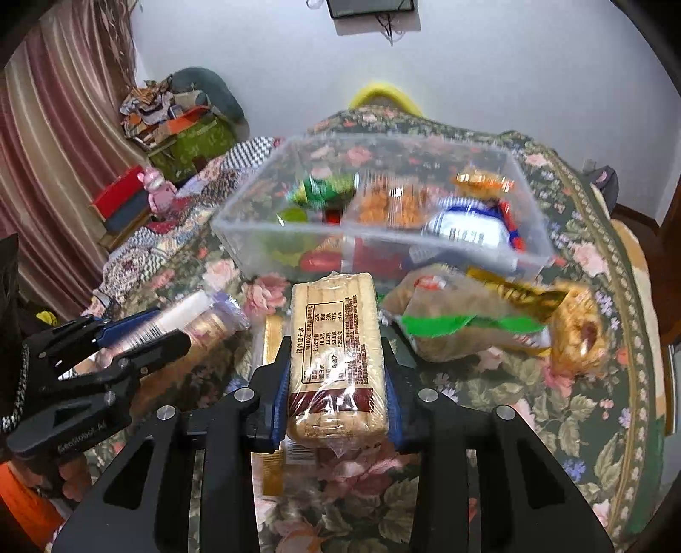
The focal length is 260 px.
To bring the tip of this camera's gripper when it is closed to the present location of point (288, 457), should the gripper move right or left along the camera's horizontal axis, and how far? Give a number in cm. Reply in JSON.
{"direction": "left", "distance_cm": 2.5}

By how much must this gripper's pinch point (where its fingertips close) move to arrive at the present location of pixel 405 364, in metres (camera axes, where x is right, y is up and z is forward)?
(0.049, -0.019, 0.040)

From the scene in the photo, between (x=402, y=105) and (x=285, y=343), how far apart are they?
140.0cm

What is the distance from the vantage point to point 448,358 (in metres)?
0.136

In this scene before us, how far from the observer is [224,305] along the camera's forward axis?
179 millimetres

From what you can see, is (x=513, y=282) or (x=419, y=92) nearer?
(x=513, y=282)

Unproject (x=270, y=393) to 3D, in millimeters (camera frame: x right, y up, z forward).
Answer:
(-20, -36, 78)

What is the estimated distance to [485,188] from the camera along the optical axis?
0.574ft

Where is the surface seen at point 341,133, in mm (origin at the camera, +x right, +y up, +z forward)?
(16, 284, 445)

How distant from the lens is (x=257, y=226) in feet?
0.600

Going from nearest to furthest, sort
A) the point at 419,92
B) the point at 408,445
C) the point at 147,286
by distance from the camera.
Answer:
the point at 408,445
the point at 147,286
the point at 419,92

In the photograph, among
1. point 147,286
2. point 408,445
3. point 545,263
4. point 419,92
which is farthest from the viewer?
point 419,92

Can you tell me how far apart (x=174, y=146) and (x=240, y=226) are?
1.467m

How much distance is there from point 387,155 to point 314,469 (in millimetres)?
291

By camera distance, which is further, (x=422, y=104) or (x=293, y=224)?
(x=422, y=104)

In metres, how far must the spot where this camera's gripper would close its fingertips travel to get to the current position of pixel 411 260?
0.078

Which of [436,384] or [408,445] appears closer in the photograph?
[408,445]

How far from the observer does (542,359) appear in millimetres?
146

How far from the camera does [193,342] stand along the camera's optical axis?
0.509ft

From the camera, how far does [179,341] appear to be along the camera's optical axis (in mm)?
136

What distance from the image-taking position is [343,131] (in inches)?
17.67

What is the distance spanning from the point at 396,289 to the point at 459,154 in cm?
16.9

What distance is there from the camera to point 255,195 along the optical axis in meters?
0.233

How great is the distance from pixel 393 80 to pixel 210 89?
41.46 inches

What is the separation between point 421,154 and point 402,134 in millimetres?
287

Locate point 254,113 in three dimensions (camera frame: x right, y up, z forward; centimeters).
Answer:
(-48.8, 105.5, 134.9)

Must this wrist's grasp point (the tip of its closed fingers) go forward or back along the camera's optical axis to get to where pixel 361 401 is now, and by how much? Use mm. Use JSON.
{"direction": "back", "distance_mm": 46}
